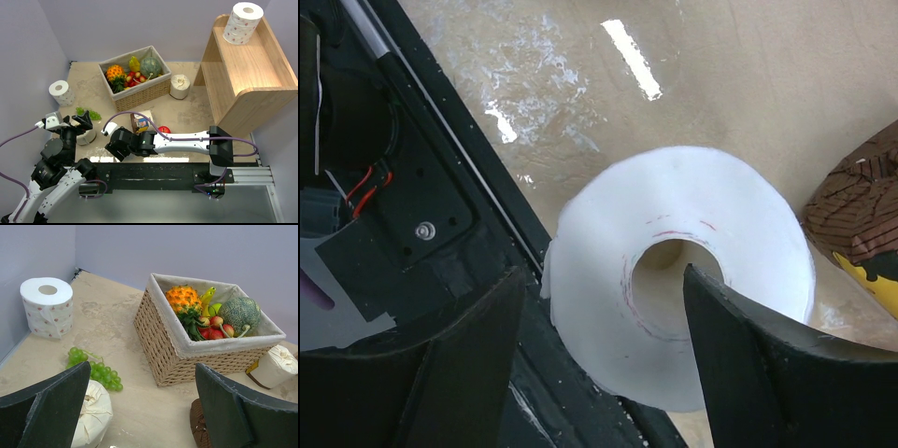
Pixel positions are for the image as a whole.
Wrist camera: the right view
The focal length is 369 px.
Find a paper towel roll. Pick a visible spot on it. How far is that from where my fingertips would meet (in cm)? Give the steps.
Where the fingertips would meet: pixel (603, 273), depth: about 14.9 cm
Paper towel roll: pixel (609, 200), depth: about 15.0 cm
Forward = object depth - fingertip depth = 15.0 - 14.9 = 0.1 cm
Right of the fingertips: about 0.2 cm
Down from the fingertips: about -3.0 cm
Straight-line distance = sqrt(forward^2 + right^2 + down^2) = sqrt(0.1^2 + 0.2^2 + (-3.0)^2) = 3.0 cm
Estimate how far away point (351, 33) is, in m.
0.247
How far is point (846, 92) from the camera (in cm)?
24.4
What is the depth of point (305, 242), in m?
0.261
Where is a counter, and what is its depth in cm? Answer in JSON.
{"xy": [749, 83], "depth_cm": 24.6}
